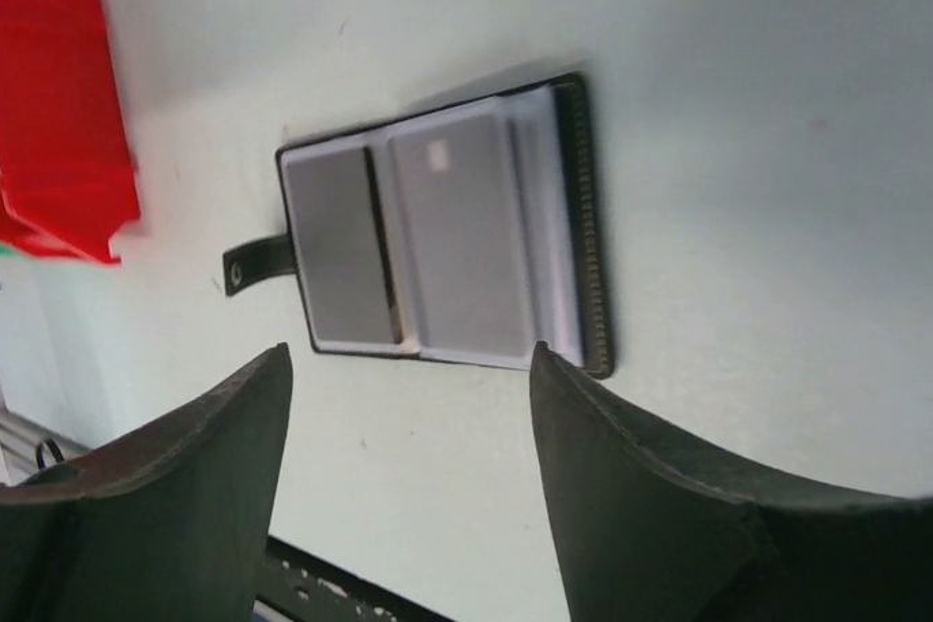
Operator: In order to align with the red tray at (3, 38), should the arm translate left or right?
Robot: left
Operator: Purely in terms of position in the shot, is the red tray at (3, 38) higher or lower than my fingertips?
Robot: higher
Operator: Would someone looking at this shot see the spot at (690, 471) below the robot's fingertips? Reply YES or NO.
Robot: YES
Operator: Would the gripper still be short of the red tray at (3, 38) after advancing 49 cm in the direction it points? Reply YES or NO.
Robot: NO
